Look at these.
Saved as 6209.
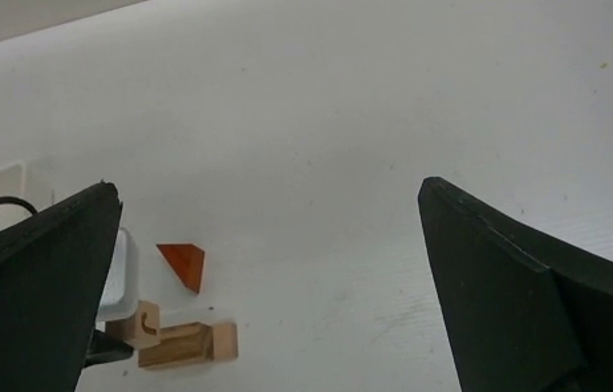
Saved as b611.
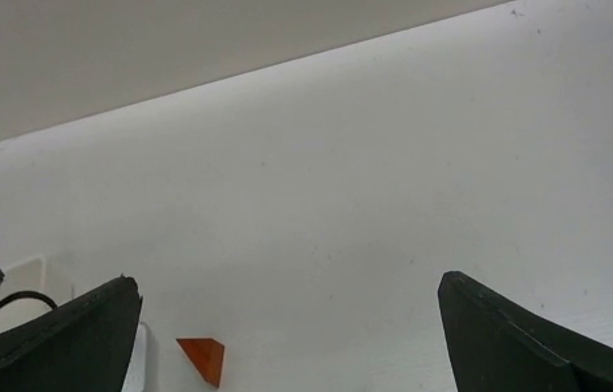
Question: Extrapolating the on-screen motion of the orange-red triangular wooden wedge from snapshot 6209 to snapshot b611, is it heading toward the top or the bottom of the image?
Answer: the bottom

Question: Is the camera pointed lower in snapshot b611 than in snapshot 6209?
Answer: no

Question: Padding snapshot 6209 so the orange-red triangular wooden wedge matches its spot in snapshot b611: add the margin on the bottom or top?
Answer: top

